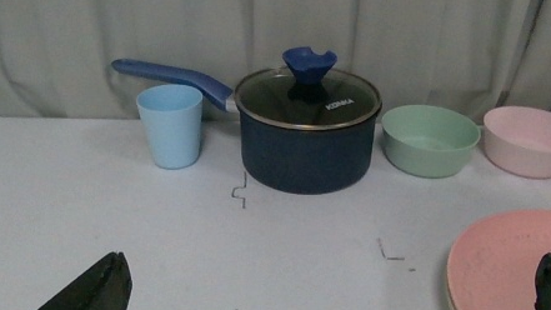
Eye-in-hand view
The in-plane displacement between the gripper axis and the pink plate near (495, 258) amounts to 19.7 cm right and 25.0 cm down.
The remaining forward travel before the fingers are even with the pink plate near (495, 258) is 27.7 cm.
